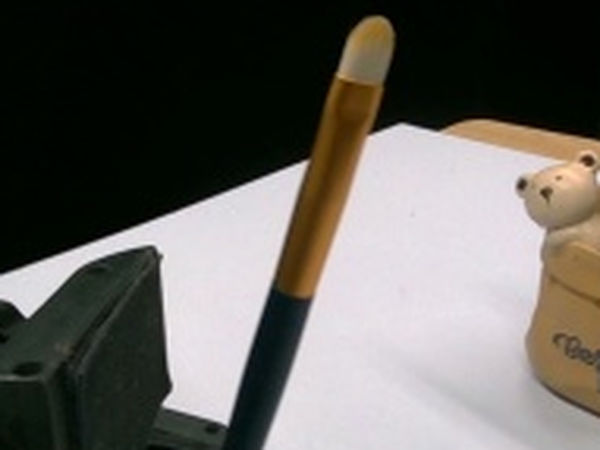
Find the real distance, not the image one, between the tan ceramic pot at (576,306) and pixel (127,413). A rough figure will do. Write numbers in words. twenty-two centimetres
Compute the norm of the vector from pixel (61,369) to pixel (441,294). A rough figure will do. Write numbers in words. thirty-three centimetres
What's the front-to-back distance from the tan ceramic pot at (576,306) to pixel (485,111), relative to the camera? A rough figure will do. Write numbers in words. one hundred twenty-eight centimetres
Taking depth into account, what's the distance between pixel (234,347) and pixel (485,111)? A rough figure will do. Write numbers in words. one hundred twenty-nine centimetres
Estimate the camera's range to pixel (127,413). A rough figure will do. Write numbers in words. eight centimetres
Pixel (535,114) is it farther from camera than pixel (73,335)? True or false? true
